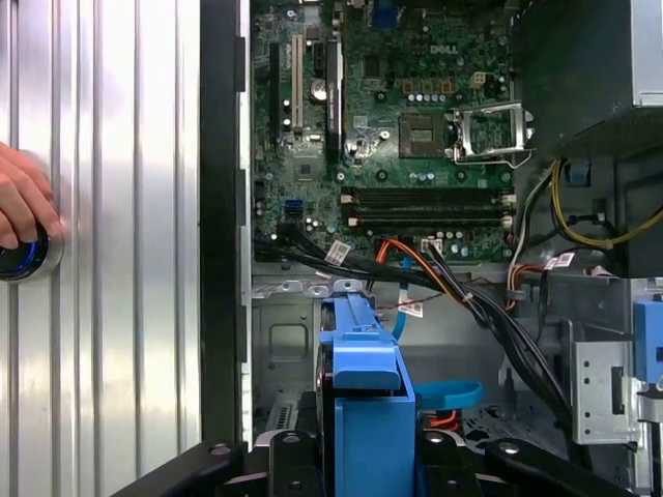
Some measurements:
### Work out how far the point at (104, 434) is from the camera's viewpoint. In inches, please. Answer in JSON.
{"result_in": 15.6}

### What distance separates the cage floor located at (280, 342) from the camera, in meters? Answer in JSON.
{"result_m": 0.397}

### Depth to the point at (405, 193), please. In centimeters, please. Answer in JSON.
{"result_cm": 38.2}

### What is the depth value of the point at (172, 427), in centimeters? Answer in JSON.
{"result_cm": 39.8}

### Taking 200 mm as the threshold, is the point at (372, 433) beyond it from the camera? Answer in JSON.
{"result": false}

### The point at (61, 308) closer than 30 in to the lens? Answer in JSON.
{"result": true}

